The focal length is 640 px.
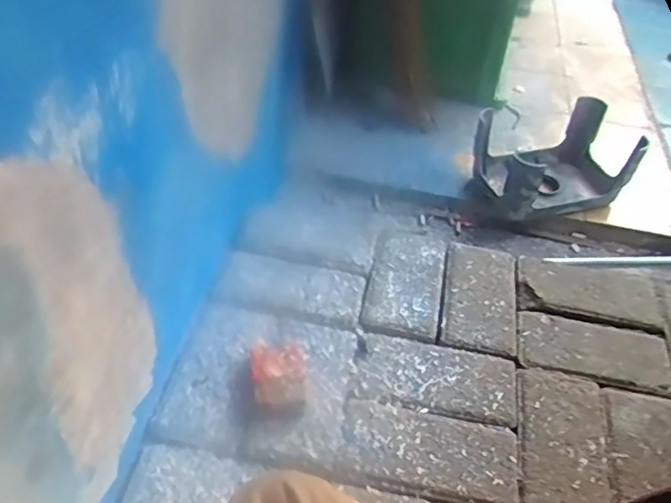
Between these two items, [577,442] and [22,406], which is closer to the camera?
[22,406]

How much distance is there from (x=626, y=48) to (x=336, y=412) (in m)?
1.743

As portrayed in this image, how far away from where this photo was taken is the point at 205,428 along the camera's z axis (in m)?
0.727

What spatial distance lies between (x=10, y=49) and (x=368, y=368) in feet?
1.815

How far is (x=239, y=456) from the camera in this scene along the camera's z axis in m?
0.710

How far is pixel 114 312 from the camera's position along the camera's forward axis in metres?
0.604

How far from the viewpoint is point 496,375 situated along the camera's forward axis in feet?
2.706

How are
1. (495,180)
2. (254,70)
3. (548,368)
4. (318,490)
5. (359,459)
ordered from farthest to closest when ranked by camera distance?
1. (495,180)
2. (254,70)
3. (548,368)
4. (359,459)
5. (318,490)

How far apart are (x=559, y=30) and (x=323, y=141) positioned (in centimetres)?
112.3

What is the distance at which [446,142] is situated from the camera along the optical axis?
1351mm

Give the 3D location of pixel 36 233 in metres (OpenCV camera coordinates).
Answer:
(-0.216, -0.013, 0.461)

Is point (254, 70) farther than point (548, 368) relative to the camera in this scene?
Yes

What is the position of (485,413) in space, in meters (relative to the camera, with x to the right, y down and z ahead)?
(0.184, 0.200, 0.785)

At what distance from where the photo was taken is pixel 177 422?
729mm

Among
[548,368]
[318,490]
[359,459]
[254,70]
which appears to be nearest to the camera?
[318,490]

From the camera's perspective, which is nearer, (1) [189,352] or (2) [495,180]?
(1) [189,352]

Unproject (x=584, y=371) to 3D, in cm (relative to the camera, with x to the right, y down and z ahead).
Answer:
(33.2, 16.1, 85.1)

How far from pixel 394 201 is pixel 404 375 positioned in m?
0.502

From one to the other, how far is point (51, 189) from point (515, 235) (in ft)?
3.076

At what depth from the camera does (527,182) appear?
111.0 cm

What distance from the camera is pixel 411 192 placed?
1256mm

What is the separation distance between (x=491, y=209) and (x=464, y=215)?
0.177ft

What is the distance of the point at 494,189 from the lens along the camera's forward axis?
1.267 m
